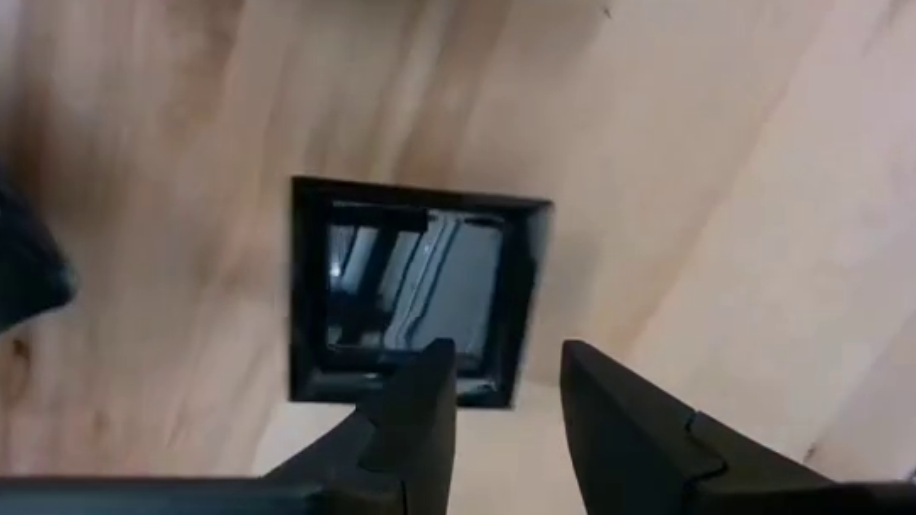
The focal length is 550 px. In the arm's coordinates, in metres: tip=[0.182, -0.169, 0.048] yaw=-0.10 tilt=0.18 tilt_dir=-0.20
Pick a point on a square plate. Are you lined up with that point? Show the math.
Square plate: pixel (413, 287)
Spot straight below the gripper: (476, 285)
Offset right in the picture ≈ -0.017 m
Offset up in the picture ≈ 0.000 m
Picture right, in the arm's axes = (cos(yaw), sin(yaw)) = (cos(-0.10), sin(-0.10)) = (0.995, -0.100)
Picture up, in the arm's axes = (-sin(yaw), cos(yaw)) = (0.100, 0.995)
Move = offset right × picture right + offset up × picture up = -0.017 × (0.995, -0.100) + 0.000 × (0.100, 0.995) = (-0.017, 0.002) m
Goal = tip + move = (0.182, -0.169) + (-0.017, 0.002) = (0.165, -0.167) m
Distance to move = √((-0.017)² + 0.002²) = 0.017 m
Lined up (within 0.02 m)? 0.017 < 0.02, so yes
